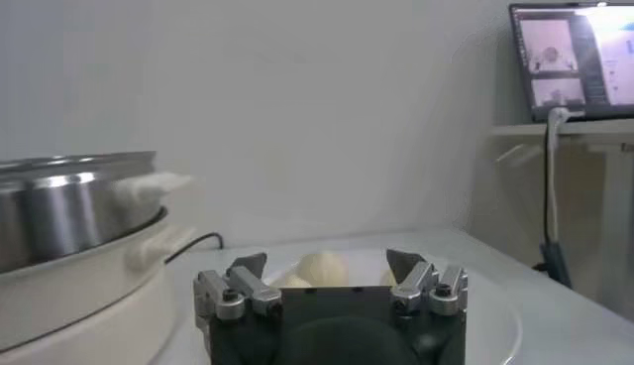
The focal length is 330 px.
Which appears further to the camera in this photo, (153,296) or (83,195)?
(153,296)

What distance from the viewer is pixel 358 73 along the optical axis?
2.278ft

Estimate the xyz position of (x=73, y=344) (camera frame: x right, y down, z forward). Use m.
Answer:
(-0.200, 0.127, 0.263)

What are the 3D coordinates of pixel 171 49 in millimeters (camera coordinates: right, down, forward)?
(-288, -271, 633)

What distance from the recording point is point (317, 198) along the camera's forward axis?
715mm

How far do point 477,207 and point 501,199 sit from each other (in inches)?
2.53

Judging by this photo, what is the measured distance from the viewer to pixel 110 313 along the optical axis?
0.938ft

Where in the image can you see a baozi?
(323,267)

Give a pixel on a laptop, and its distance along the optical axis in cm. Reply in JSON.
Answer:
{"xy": [575, 59], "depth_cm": 69.3}

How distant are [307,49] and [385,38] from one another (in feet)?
0.562

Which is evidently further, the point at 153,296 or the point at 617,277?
the point at 617,277

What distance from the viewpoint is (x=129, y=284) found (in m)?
0.302

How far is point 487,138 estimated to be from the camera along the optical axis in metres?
0.758

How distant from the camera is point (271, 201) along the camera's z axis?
701 millimetres

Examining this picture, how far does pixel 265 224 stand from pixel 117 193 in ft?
1.403

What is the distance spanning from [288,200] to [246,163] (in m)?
0.120

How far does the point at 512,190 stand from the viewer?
2.560 feet

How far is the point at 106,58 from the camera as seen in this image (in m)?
0.619
